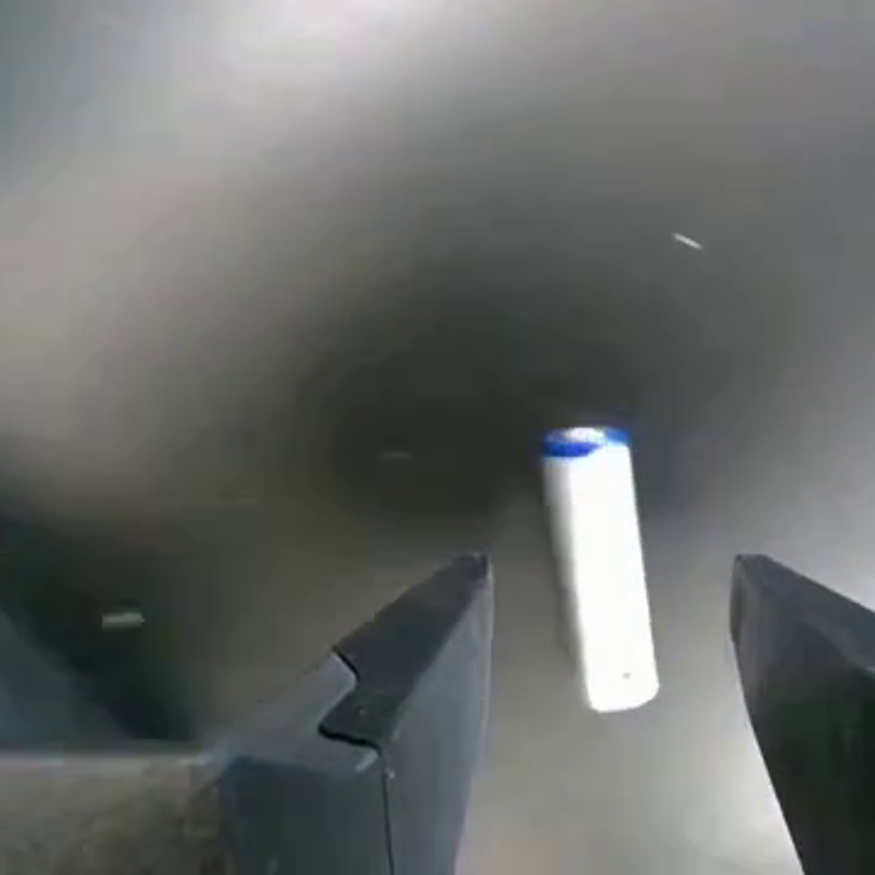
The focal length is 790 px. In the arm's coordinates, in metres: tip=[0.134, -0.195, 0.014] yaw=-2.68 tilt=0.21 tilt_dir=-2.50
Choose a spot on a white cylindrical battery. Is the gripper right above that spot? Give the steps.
White cylindrical battery: at (586, 458)
Going straight down, the gripper lands at: (584, 539)
Gap right in the image ≈ 0.001 m
Gap up in the image ≈ 0.013 m
Image right, in the arm's axes = (cos(yaw), sin(yaw)) = (cos(-2.68), sin(-2.68)) = (-0.895, -0.445)
Image up, in the arm's axes = (-sin(yaw), cos(yaw)) = (0.445, -0.895)
Move = gap right × image right + gap up × image up = 0.001 × (-0.895, -0.445) + 0.013 × (0.445, -0.895) = (0.005, -0.012) m
Target = tip + move = (0.134, -0.195) + (0.005, -0.012) = (0.139, -0.207) m
Distance to move = √(0.005² + (-0.012)²) = 0.013 m
Lined up (within 0.02 m)? 0.013 < 0.02, so yes
